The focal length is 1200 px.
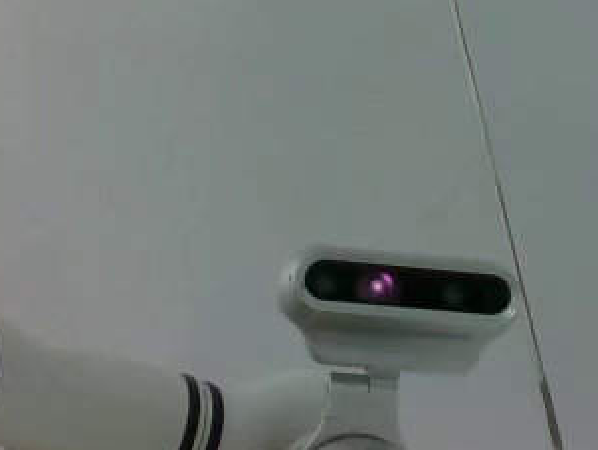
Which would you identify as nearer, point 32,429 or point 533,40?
point 32,429

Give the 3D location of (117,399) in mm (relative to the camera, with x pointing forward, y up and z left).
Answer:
(521, -73, 76)

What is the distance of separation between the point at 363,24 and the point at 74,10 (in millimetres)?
193

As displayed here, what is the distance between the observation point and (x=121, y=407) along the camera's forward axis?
521 millimetres

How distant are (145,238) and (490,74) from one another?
253 millimetres

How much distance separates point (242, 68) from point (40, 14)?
0.458ft

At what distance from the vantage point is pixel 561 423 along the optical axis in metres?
0.781

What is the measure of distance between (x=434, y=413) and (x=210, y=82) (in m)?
0.264

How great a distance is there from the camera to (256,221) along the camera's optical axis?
79.8cm

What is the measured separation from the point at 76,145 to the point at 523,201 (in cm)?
29.9

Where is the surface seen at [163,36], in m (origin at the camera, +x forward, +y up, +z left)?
(0.800, 0.125, 0.090)

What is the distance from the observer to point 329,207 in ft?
2.593

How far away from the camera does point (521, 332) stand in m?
0.781

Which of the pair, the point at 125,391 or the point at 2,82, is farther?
the point at 2,82

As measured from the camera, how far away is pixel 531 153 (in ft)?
2.531

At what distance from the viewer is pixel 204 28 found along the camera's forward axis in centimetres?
79.6

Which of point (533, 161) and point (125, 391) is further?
point (533, 161)

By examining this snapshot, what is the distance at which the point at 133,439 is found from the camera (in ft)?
1.719

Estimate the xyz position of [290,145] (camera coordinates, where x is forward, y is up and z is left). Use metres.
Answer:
(0.792, 0.052, 0.006)

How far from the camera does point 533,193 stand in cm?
77.3
